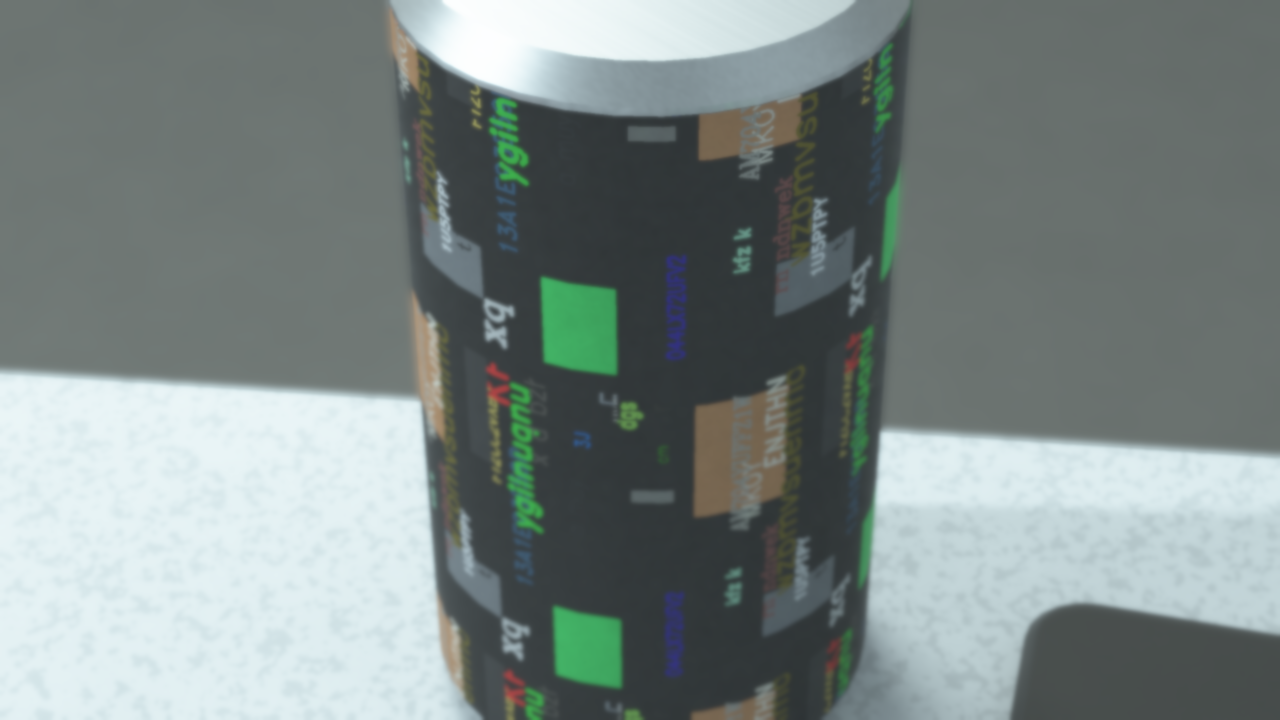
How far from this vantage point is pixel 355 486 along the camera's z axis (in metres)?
0.397

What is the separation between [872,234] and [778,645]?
2.53 inches

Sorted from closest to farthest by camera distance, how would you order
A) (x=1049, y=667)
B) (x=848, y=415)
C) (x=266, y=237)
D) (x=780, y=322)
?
(x=780, y=322), (x=848, y=415), (x=1049, y=667), (x=266, y=237)

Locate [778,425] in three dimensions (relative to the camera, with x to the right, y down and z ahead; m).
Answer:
(0.018, 0.008, 0.304)

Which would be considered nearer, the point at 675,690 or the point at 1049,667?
the point at 675,690

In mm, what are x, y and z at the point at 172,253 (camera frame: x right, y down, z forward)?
(-298, -68, 1504)

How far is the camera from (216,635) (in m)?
0.370

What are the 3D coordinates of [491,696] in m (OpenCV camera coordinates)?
(-0.022, 0.049, 0.343)

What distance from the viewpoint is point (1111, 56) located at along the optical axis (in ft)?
5.541

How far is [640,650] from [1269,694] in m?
0.096

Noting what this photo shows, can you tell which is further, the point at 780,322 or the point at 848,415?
the point at 848,415

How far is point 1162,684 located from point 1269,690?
0.016 m

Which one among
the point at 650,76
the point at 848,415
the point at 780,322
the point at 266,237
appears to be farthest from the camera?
the point at 266,237

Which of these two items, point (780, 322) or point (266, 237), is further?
point (266, 237)

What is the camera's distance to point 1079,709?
345 mm

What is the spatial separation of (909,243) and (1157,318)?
166 mm

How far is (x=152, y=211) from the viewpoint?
1.541 meters

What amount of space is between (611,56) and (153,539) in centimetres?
15.3

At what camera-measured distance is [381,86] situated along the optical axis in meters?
1.662

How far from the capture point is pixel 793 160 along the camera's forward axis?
27.9 cm

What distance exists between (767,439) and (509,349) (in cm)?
3.6

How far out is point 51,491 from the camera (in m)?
0.397

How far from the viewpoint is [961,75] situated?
65.73 inches
